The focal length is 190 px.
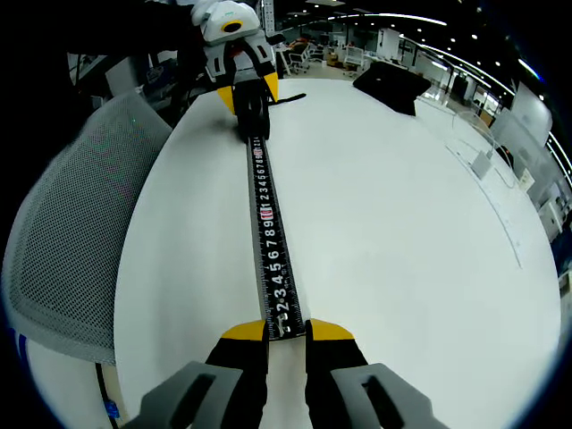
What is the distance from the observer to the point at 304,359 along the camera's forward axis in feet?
0.378

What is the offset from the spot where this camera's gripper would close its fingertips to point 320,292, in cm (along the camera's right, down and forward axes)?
(2.2, -0.9, 1.9)

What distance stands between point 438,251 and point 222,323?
0.226 metres

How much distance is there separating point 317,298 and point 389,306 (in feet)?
0.211

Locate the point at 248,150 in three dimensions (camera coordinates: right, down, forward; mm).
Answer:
(-51, -100, 232)

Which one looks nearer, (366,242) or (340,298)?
(340,298)

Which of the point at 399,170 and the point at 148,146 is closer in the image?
the point at 399,170

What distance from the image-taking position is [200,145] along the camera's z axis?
264 millimetres

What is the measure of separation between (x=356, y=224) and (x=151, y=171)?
308 millimetres

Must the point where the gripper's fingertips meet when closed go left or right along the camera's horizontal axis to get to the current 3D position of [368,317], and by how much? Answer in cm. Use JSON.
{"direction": "right", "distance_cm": 6.2}

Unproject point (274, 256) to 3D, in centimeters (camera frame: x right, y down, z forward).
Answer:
(-1.0, 2.2, 14.4)

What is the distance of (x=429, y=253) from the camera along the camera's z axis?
0.522 feet

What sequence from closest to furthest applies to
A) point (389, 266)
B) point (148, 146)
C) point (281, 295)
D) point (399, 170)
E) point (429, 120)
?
1. point (281, 295)
2. point (389, 266)
3. point (399, 170)
4. point (148, 146)
5. point (429, 120)

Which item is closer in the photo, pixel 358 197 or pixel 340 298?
pixel 340 298

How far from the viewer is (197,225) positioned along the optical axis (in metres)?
0.180

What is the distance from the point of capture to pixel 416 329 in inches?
4.75

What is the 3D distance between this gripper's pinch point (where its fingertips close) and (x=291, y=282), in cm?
2.3

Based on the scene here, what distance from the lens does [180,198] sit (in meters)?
0.201

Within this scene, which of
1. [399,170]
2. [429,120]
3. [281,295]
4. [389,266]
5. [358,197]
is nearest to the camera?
[281,295]

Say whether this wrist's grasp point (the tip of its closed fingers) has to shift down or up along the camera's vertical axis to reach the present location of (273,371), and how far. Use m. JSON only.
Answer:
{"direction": "down", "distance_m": 0.046}

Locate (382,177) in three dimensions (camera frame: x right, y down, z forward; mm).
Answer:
(121, -63, 215)

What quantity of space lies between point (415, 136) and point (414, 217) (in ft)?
0.769

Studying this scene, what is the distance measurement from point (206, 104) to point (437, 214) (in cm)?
54.6

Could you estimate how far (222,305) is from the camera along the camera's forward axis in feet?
0.454

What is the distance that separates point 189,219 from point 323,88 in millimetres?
485

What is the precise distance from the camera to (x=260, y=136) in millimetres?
242

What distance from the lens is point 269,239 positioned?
152mm
